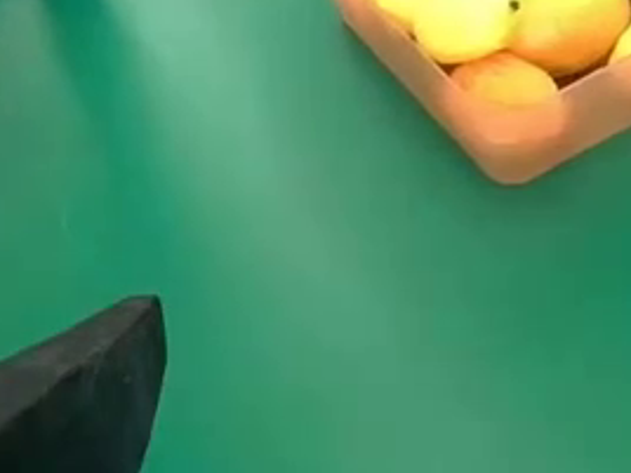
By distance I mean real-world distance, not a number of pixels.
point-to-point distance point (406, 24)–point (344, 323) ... 0.191 meters.
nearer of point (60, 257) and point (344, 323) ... Point (344, 323).
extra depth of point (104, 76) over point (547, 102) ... 0.222 meters.
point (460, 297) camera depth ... 0.414 meters.
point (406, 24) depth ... 0.472 meters.
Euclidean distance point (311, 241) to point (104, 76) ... 0.269 meters.
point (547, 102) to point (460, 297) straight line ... 0.115 meters.
